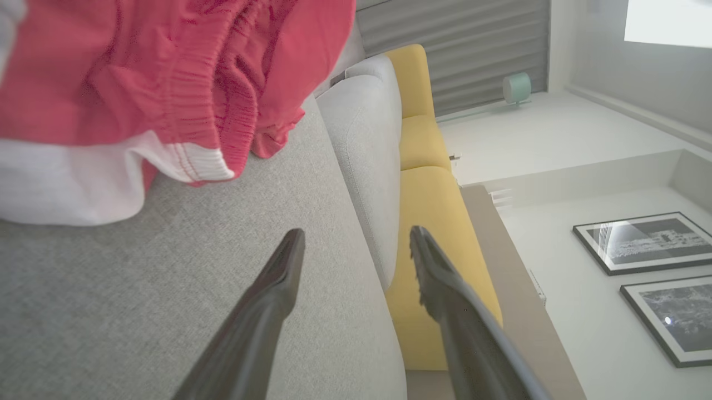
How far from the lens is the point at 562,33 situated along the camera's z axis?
2.959m

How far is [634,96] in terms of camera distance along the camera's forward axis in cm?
241.1

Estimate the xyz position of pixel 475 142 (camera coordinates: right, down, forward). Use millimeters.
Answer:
(1159, -680, 2629)

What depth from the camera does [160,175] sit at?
0.135 metres

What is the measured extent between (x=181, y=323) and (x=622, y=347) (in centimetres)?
166.0

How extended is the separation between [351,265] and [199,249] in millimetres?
241

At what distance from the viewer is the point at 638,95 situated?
2.370 meters

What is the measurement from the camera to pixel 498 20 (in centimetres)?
302.2

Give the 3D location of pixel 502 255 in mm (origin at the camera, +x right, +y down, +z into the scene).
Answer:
(759, 224, 1398)

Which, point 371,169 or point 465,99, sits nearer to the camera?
point 371,169

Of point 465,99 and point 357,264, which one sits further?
point 465,99

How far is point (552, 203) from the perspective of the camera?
78.06 inches

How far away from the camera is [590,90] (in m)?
2.942

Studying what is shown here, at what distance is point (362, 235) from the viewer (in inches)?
19.82

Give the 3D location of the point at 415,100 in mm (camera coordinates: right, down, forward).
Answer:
(603, -1139, 2761)

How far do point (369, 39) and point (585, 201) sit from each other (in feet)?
9.523

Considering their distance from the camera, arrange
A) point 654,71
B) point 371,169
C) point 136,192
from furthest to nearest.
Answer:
point 654,71 > point 371,169 > point 136,192

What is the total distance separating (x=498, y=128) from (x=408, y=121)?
3.201 feet

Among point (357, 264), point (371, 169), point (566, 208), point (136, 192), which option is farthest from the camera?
point (566, 208)

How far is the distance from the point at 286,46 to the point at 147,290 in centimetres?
13.7

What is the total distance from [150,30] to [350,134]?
24.02 inches

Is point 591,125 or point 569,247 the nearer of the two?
point 569,247

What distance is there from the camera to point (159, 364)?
0.124 m
